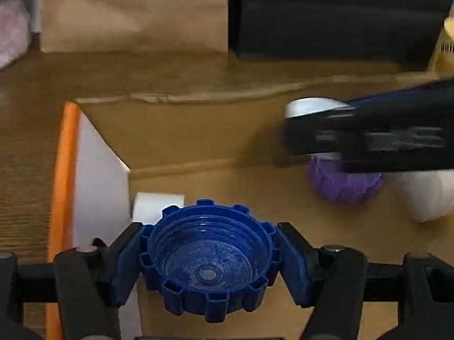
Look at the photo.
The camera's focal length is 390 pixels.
Prompt: need width of the blue cap
A rough figure will do.
Response: 47mm

Prompt: I'd like to know which is nearer the camera: the box at x=215, y=144 or the blue cap.
Response: The blue cap

